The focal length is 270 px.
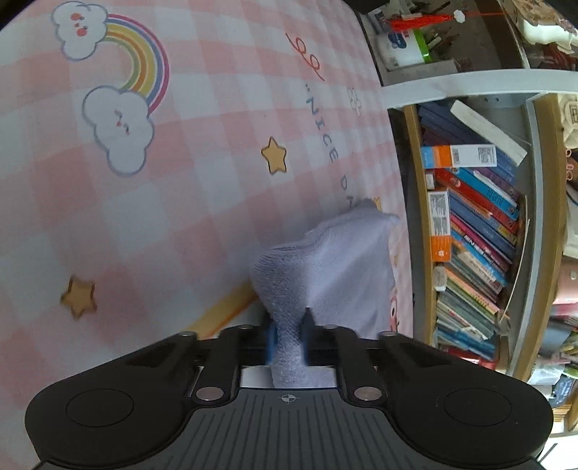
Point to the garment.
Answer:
(336, 266)

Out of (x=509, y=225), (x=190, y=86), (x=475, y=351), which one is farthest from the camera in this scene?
(x=475, y=351)

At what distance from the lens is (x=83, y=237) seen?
0.08 metres

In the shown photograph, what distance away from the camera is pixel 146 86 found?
0.09 meters

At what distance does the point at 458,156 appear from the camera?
384mm

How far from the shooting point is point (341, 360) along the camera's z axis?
0.250 feet

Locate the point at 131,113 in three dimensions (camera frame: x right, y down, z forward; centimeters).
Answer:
(-6.5, -5.6, 8.7)

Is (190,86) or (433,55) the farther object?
(433,55)

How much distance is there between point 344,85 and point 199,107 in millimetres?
208

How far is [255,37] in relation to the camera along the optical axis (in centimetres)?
14.3

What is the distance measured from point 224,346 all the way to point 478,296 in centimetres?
62.9

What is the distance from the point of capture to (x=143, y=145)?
0.09 metres

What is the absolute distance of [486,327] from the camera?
0.52 m

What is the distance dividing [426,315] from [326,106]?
497 mm

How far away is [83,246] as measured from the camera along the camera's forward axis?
75mm

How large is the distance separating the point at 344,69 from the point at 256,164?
0.21m

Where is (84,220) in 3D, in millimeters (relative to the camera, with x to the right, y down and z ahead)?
(-73, -10, 76)

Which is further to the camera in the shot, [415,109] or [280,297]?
[415,109]

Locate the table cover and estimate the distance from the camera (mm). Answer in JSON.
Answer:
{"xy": [126, 216], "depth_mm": 90}
